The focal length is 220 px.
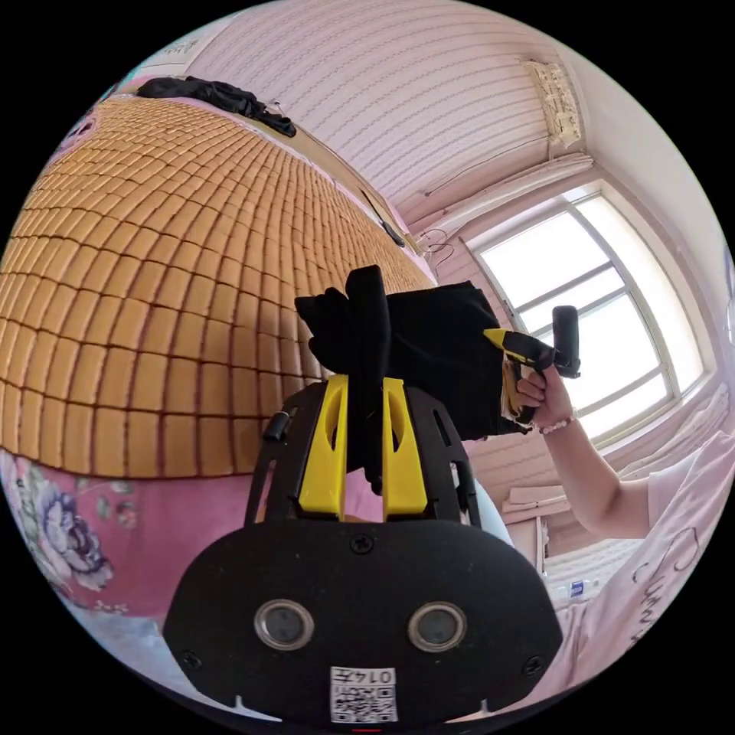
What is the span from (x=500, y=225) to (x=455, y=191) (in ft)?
1.979

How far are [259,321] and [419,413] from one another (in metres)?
0.194

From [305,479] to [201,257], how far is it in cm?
24.4

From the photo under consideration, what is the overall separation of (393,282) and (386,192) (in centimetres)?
184.1

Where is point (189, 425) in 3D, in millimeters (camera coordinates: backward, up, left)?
(-120, -36, 129)

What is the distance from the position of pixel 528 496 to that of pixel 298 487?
192.5 centimetres

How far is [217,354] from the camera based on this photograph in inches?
6.24

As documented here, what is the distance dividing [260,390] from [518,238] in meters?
2.749

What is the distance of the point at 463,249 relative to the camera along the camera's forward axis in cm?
194.8

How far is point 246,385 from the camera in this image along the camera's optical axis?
0.563 feet

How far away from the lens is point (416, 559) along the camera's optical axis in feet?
0.136

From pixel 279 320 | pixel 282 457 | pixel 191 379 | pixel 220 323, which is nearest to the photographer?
pixel 282 457

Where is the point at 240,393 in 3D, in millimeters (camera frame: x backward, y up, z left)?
(-164, -15, 110)

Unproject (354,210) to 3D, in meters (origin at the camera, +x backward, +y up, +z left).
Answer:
(-0.699, 0.647, 0.057)

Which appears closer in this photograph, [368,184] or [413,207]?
[368,184]

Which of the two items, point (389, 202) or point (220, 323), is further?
point (389, 202)

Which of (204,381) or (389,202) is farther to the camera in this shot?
(389,202)

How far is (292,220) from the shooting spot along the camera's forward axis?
13.46 inches

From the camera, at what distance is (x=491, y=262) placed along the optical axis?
6.329ft

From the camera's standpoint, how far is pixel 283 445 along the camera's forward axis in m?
0.077

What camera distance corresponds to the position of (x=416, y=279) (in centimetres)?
92.9

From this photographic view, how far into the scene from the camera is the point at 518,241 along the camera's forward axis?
1.724m

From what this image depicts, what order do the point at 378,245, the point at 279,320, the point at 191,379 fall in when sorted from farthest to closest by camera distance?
1. the point at 378,245
2. the point at 279,320
3. the point at 191,379
